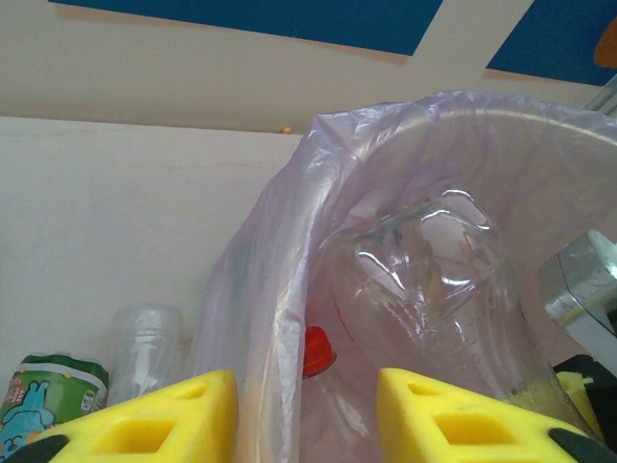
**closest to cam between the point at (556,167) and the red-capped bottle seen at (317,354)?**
the point at (556,167)

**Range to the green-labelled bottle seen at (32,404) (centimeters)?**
26.1 centimeters

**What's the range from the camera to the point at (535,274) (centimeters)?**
23.5 centimeters

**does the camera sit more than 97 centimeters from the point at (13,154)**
no

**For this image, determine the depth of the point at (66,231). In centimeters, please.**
39.8 centimeters

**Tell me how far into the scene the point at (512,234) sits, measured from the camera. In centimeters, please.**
22.7 centimeters

